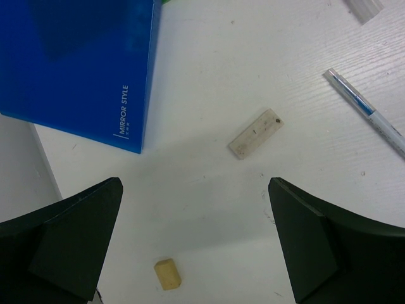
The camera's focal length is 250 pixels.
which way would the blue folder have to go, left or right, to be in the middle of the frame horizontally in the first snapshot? right
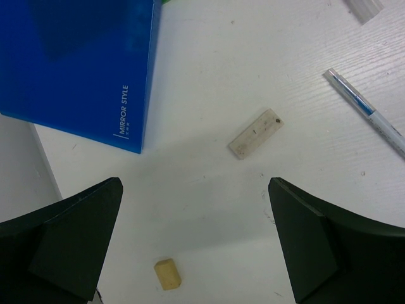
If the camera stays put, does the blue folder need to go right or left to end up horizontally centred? right
